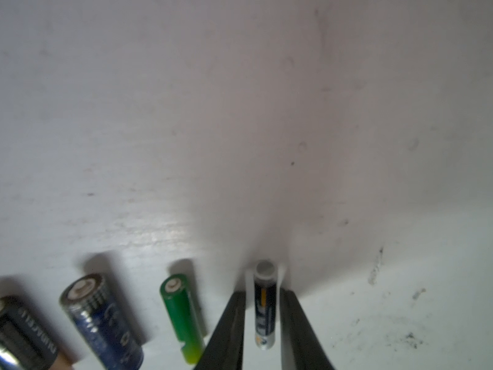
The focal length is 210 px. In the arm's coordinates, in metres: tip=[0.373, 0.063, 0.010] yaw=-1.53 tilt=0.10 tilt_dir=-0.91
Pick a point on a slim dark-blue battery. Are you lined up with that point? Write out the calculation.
Slim dark-blue battery: at (264, 307)
Spot straight below the gripper: (260, 302)
Offset right in the image: about 0.001 m
Offset up in the image: about 0.007 m (as if seen from straight overhead; perspective puts the point's pixel below the landing spot)
Image right, in the arm's axes = (cos(yaw), sin(yaw)) = (cos(-1.53), sin(-1.53)) = (0.041, -0.999)
Image up, in the arm's axes = (-sin(yaw), cos(yaw)) = (0.999, 0.041)
Move = offset right * image right + offset up * image up = 0.001 * (0.041, -0.999) + 0.007 * (0.999, 0.041) = (0.007, -0.001) m
New position = tip + move = (0.373, 0.063) + (0.007, -0.001) = (0.380, 0.062) m
Distance to move = sqrt(0.007^2 + (-0.001)^2) = 0.007 m
Lined up (within 0.02 m)? 0.007 < 0.02, so yes
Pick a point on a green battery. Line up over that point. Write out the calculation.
Green battery: at (183, 320)
Spot straight below the gripper: (260, 302)
Offset right in the image: about -0.032 m
Offset up in the image: about 0.004 m
Image right, in the arm's axes = (cos(yaw), sin(yaw)) = (cos(-1.53), sin(-1.53)) = (0.041, -0.999)
Image up, in the arm's axes = (-sin(yaw), cos(yaw)) = (0.999, 0.041)
Move = offset right * image right + offset up * image up = -0.032 * (0.041, -0.999) + 0.004 * (0.999, 0.041) = (0.003, 0.032) m
New position = tip + move = (0.373, 0.063) + (0.003, 0.032) = (0.376, 0.095) m
Distance to move = sqrt(0.003^2 + 0.032^2) = 0.032 m
Lined up already (within 0.02 m)? 0.032 >= 0.02, so no
